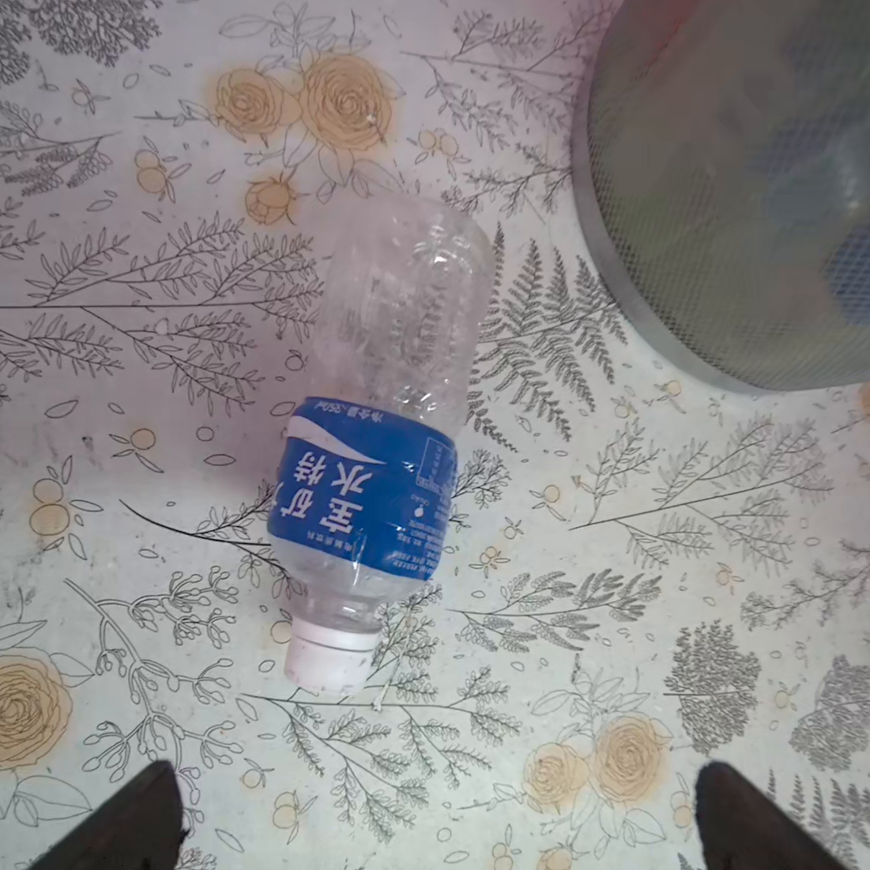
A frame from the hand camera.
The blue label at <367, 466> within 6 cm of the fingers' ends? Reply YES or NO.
NO
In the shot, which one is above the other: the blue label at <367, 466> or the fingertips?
the blue label at <367, 466>
